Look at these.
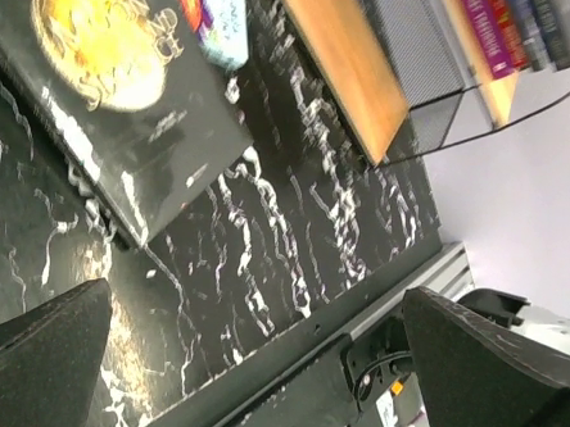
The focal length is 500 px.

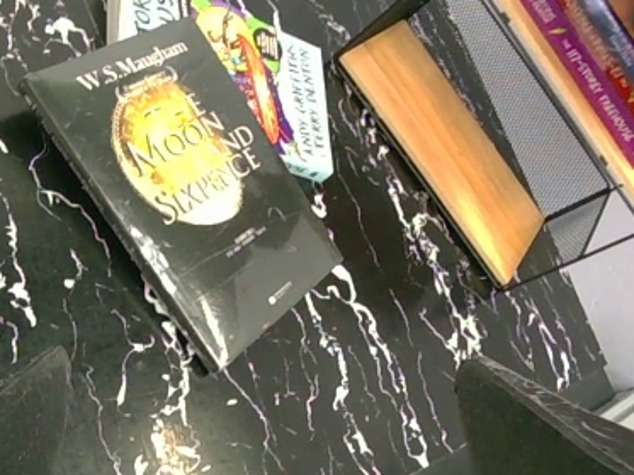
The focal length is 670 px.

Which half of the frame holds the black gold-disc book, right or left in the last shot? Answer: left
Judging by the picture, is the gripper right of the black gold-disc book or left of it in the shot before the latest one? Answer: right
